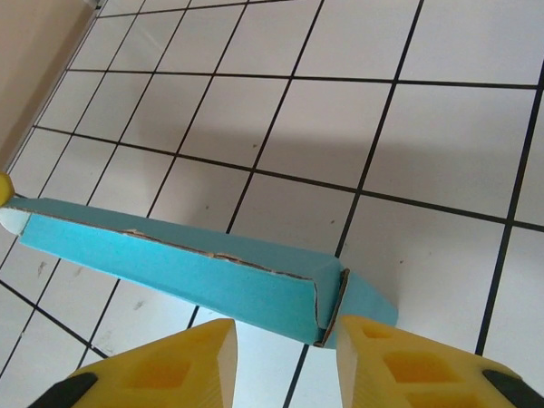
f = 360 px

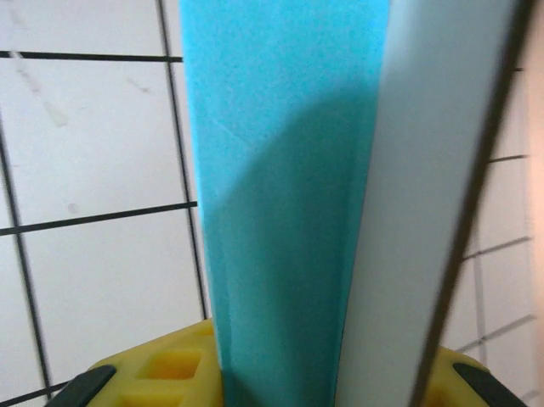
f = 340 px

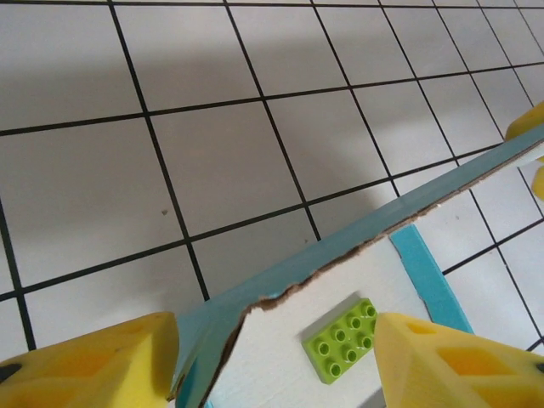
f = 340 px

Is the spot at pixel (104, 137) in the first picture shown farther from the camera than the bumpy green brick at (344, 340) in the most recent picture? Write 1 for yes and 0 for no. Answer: 1
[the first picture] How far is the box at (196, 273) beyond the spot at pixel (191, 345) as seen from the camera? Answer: around 68 millimeters
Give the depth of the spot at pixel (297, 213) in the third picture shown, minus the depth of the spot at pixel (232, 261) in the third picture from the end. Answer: 136 millimeters
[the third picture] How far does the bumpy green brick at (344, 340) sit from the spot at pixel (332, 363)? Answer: around 18 millimeters
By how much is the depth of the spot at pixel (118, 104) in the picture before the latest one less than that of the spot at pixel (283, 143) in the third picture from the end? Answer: 106 millimeters
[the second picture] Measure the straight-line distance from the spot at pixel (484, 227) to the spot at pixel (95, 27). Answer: around 405 millimeters
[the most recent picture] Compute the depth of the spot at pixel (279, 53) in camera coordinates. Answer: around 314 millimeters
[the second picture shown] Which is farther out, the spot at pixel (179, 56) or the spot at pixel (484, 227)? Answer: the spot at pixel (484, 227)
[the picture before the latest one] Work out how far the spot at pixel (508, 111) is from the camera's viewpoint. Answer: around 378 millimeters
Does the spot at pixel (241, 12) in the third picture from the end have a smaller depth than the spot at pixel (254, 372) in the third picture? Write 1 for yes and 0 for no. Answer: 0
